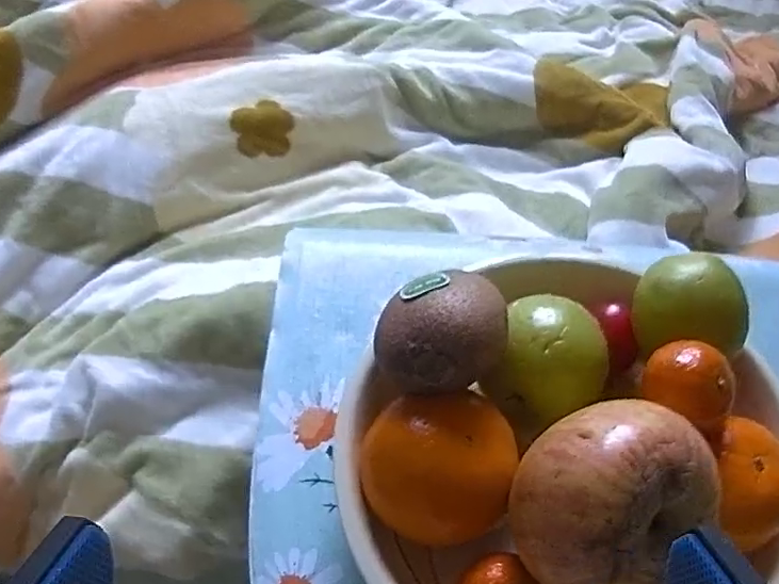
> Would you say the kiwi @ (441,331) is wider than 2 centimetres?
yes
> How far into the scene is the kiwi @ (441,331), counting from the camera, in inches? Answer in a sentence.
The camera sees the kiwi @ (441,331) at a depth of 8.7 inches.
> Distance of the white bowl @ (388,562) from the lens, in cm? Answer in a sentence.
In this image, the depth of the white bowl @ (388,562) is roughly 22.4 centimetres.
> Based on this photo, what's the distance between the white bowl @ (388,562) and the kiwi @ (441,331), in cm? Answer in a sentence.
Going straight from the white bowl @ (388,562) to the kiwi @ (441,331) covers 8.4 centimetres.
